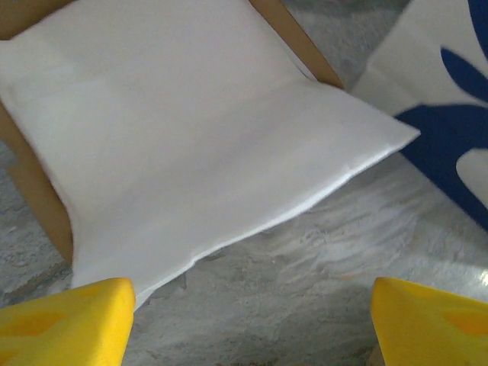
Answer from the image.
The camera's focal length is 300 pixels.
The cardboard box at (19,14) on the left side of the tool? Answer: yes
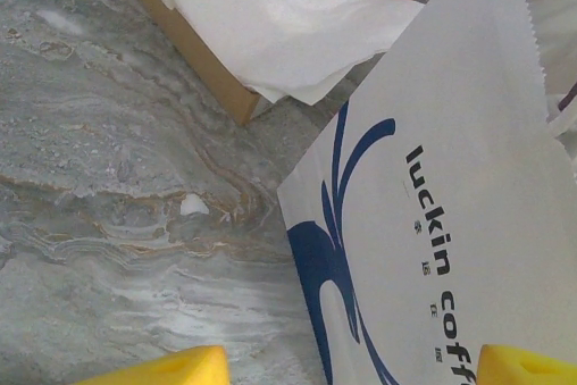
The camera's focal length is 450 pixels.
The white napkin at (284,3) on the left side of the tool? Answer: yes
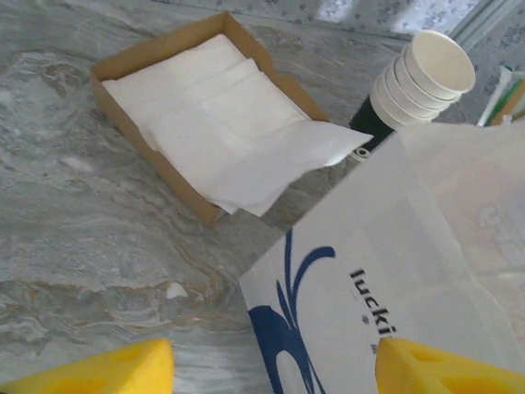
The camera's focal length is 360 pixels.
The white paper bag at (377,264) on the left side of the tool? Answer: no
